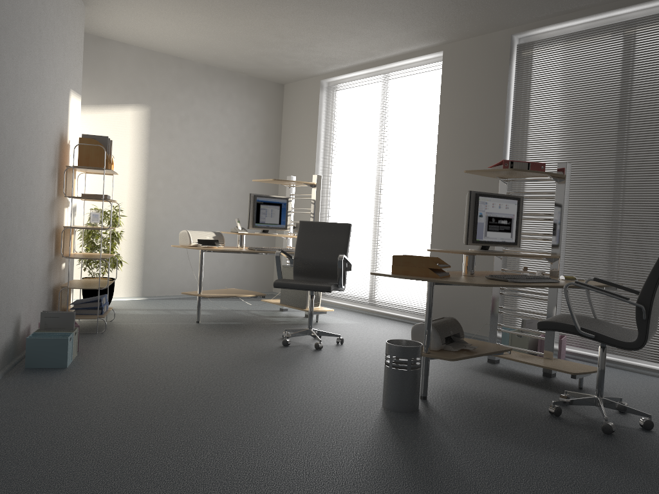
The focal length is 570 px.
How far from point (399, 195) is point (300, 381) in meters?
3.34

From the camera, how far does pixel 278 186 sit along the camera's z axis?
8155mm

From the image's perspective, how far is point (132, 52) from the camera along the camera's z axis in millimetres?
6658

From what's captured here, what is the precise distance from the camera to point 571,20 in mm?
4983

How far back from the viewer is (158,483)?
2.14m

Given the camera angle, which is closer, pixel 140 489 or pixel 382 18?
pixel 140 489

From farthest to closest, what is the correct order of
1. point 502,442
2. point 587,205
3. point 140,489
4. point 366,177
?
point 366,177 → point 587,205 → point 502,442 → point 140,489

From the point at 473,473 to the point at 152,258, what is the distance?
17.8 feet

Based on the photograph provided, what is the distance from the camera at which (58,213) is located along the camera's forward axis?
4822 millimetres

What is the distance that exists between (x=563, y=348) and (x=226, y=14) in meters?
4.33

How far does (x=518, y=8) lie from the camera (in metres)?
4.95

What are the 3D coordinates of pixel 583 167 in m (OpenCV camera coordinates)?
(2.20, -0.69, 4.94)

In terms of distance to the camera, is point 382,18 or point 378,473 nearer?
point 378,473

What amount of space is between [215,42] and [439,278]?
4.35 m

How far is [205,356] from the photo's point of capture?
4180 millimetres

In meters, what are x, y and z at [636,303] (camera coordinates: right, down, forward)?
(1.56, 0.29, 2.90)

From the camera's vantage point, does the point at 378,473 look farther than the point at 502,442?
No

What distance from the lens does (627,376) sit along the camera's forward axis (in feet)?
14.2

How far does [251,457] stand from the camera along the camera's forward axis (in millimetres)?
2427

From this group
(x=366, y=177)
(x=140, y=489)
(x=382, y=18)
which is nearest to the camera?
(x=140, y=489)

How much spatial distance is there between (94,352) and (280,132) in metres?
4.77

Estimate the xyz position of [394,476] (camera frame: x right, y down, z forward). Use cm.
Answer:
(27, 94, 232)

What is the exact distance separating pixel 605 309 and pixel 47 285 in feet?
15.0
